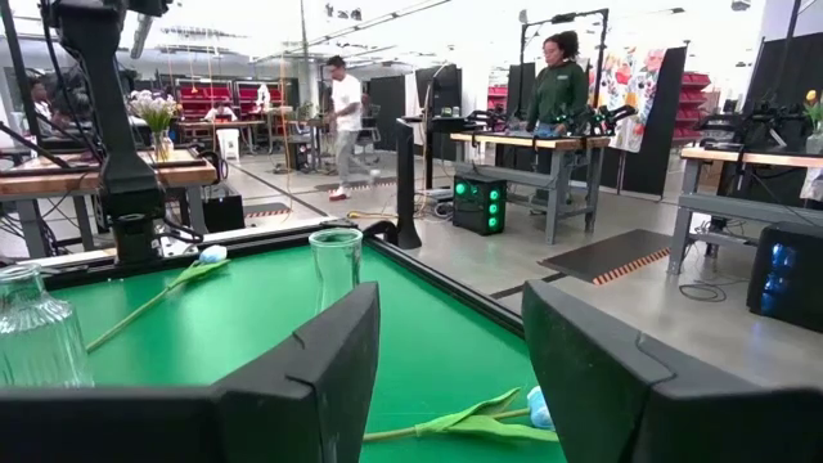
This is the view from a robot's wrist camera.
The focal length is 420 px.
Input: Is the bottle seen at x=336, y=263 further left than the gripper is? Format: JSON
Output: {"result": true}
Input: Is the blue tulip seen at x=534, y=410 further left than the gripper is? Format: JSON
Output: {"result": false}
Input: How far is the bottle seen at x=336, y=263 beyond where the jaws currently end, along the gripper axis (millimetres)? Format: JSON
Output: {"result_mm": 218}
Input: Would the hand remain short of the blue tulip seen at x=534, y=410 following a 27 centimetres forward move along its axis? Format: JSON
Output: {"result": false}
